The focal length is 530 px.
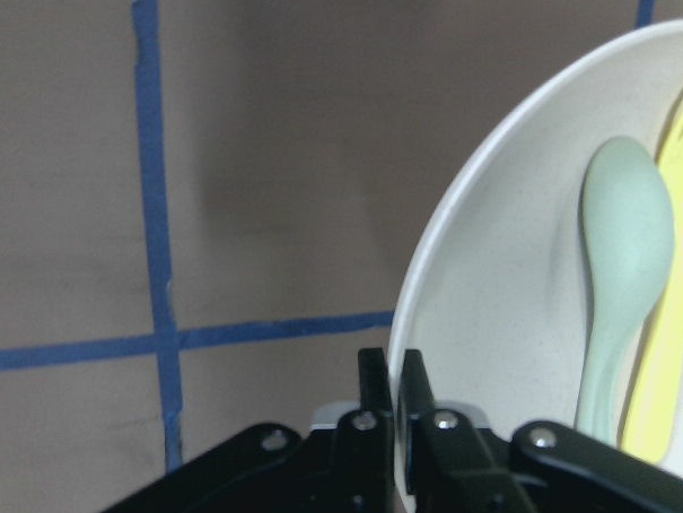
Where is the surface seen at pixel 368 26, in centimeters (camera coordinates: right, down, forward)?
(1.2, -10.3, 23.6)

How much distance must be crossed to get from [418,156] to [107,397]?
18.6 cm

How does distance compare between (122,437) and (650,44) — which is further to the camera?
(122,437)

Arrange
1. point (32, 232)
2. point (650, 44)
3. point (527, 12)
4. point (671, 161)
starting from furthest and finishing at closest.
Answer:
point (527, 12) → point (32, 232) → point (671, 161) → point (650, 44)

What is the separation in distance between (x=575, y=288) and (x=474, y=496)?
12.0 cm

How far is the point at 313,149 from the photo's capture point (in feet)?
0.801

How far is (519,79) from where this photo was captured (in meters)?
0.262

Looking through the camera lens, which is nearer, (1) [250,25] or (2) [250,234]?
(1) [250,25]

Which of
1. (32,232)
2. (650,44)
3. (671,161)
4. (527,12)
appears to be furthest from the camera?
(527,12)

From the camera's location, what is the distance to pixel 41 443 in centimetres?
24.6

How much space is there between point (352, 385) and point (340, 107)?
5.61 inches

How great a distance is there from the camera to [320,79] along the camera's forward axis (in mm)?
237

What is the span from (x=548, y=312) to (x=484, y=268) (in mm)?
35

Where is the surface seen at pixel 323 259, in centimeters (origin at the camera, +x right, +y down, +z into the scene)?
(-0.9, 0.1, 25.9)

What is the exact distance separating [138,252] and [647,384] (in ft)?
0.714

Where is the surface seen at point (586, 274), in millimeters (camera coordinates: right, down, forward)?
(84, 6, 180)

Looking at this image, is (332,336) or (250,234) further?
(332,336)

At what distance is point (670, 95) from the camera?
170mm

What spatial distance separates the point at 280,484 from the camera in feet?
0.338

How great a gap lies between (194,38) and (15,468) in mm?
209

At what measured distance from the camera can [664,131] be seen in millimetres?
178

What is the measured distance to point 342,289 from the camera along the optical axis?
0.266m

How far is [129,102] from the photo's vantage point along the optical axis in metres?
0.219
